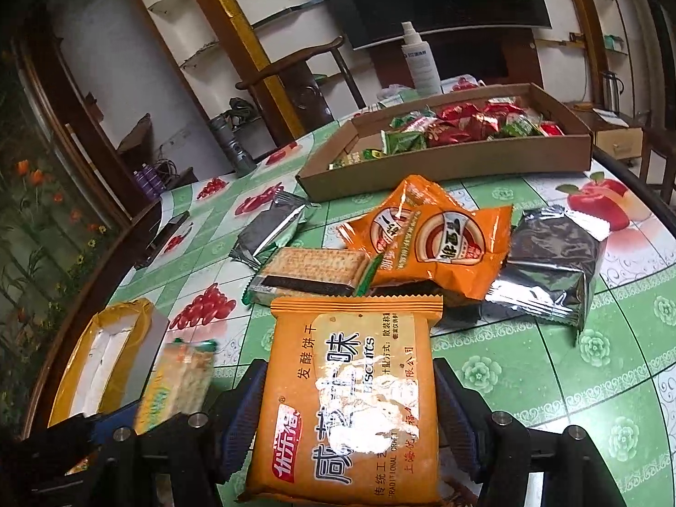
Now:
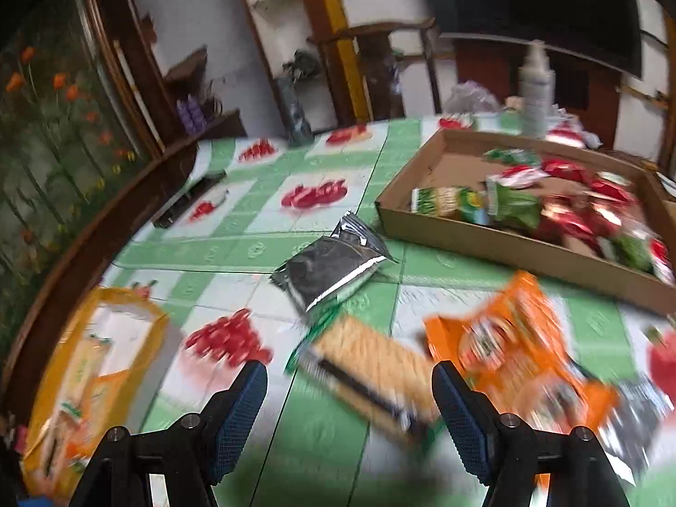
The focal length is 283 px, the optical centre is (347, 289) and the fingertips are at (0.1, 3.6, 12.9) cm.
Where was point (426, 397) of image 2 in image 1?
[345, 273]
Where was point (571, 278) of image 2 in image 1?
[468, 174]
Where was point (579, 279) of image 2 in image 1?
[476, 172]
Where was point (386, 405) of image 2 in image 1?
[315, 286]
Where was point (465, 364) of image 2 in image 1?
[378, 250]
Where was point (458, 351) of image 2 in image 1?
[372, 243]
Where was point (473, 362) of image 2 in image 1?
[384, 246]
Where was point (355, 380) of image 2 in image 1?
[290, 278]
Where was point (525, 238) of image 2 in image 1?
[407, 153]
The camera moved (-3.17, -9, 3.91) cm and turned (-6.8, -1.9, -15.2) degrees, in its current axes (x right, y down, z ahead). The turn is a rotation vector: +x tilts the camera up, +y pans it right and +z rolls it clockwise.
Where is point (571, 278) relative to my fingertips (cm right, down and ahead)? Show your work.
Match in image 1: (468, 174)
Lens distortion: too large to triangulate
Estimated depth: about 16.7 cm
Right of the camera: about 17.3 cm
Down from the camera: about -0.9 cm
Offset = (right, down, depth) - fingertips = (17.3, -0.9, 16.7) - (0.1, 3.6, 12.9) = (17.2, -4.5, 3.8) cm
Between the fingers? no
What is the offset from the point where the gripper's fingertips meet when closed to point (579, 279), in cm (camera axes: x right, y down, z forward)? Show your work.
Match in image 1: (476, 172)
Lens distortion: too large to triangulate
Estimated depth: about 16.2 cm
Right of the camera: about 17.8 cm
Down from the camera: about -0.8 cm
Offset = (right, down, depth) - fingertips = (17.8, -0.8, 16.2) - (0.1, 3.6, 12.9) = (17.7, -4.4, 3.3) cm
Between the fingers? no
